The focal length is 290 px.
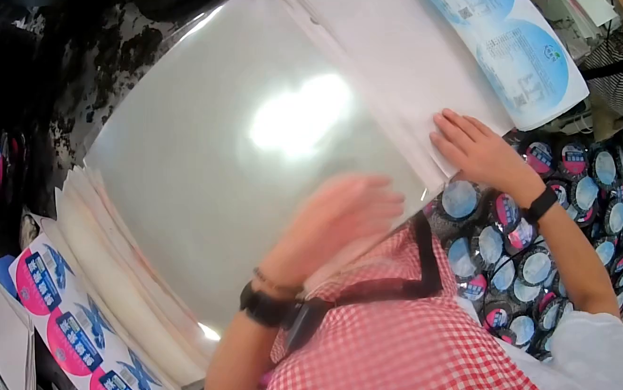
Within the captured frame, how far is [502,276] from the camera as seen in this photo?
100.2cm

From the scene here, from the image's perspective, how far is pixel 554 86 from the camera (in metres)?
0.304

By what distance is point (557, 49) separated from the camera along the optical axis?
286 millimetres

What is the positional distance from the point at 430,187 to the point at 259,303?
0.919ft

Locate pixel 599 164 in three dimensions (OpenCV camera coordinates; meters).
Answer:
(1.223, -0.188, 0.794)

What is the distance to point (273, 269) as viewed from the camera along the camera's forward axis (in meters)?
0.298

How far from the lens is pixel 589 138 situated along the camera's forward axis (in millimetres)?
839

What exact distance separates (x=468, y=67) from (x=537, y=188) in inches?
8.54

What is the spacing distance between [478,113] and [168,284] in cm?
56.6

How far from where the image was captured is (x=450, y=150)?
36.9 cm

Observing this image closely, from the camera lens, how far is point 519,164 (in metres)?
0.318

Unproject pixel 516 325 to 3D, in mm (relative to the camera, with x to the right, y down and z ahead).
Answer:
(979, 627, 1047)

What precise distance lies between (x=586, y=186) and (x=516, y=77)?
102.1cm

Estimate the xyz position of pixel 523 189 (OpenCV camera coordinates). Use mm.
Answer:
(279, -15, 312)

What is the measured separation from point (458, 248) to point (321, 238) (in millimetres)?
859

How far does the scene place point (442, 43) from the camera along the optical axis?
37.2 centimetres

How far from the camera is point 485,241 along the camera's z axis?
0.956 meters
